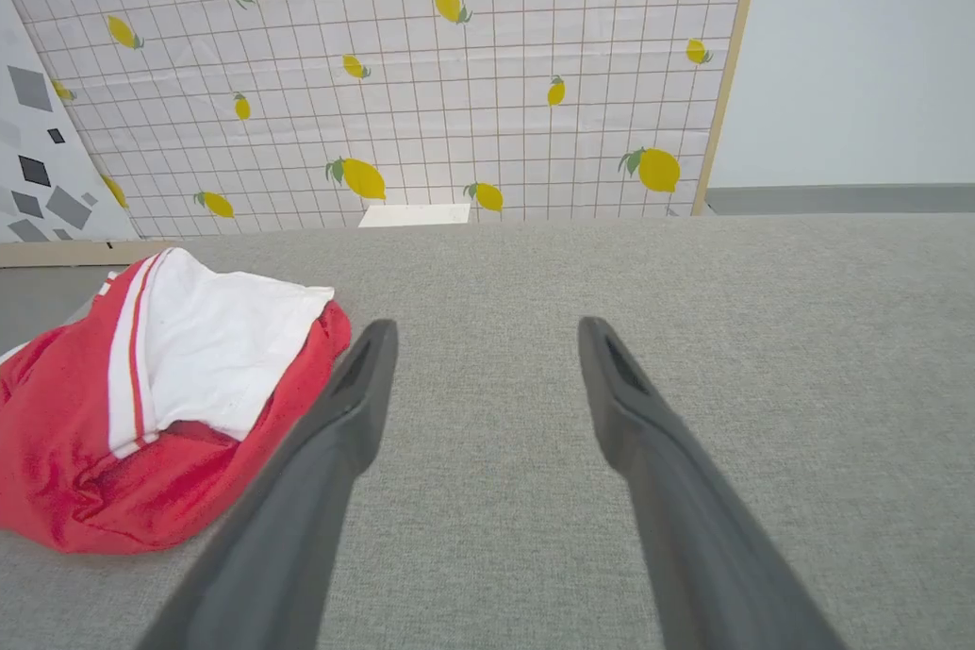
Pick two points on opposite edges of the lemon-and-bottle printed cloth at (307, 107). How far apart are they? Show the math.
Real span: about 127.9 cm
Opposite edges: (68, 107), (716, 107)
Span in pixels = 716 - 68 = 648 px
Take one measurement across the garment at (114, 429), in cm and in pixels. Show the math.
Real span: about 18.5 cm
Opposite edges: (29, 538), (239, 272)
Span in pixels = sqrt((239 - 29)^2 + (538 - 272)^2) = 339 px
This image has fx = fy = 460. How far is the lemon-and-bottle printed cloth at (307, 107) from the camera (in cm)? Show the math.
Depth = focal length * real span / span in pixels = 460 * 127.9 / 648 = 90.8 cm
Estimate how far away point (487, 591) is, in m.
0.196
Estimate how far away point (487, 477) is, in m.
0.234
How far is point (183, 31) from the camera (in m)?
0.820
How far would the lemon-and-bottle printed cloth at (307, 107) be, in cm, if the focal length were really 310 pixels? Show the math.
Depth = focal length * real span / span in pixels = 310 * 127.9 / 648 = 61.2 cm
